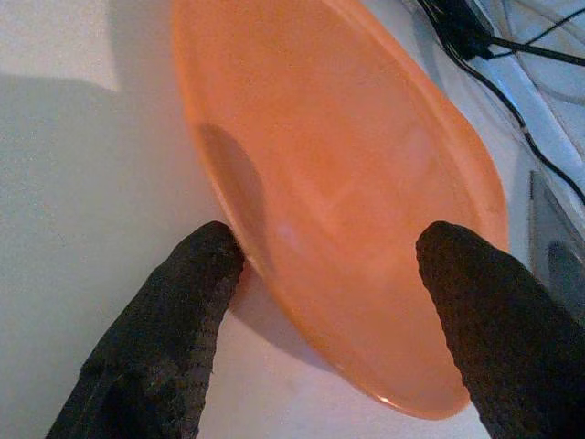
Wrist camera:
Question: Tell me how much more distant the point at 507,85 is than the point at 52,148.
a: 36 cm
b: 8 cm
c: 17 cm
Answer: a: 36 cm

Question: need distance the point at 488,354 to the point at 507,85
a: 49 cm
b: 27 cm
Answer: a: 49 cm

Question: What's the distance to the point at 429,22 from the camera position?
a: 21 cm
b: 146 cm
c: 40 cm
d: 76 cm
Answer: c: 40 cm

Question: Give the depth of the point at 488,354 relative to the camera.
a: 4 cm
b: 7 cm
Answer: b: 7 cm

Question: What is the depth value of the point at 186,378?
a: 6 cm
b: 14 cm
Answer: a: 6 cm

